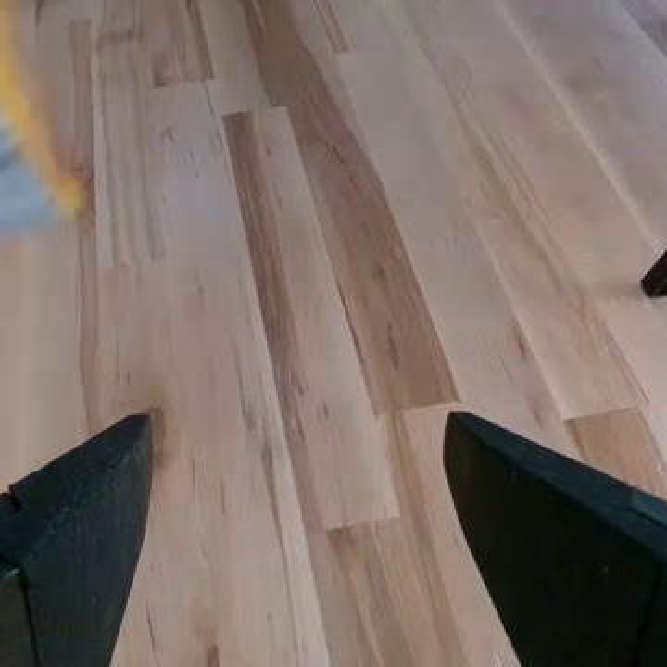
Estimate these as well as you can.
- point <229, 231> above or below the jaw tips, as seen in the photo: above
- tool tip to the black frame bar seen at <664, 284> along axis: 20.7 cm
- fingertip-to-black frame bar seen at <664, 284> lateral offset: 20.6 cm to the right
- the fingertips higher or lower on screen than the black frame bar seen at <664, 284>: lower
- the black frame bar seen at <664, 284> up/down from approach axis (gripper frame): 3.0 cm down
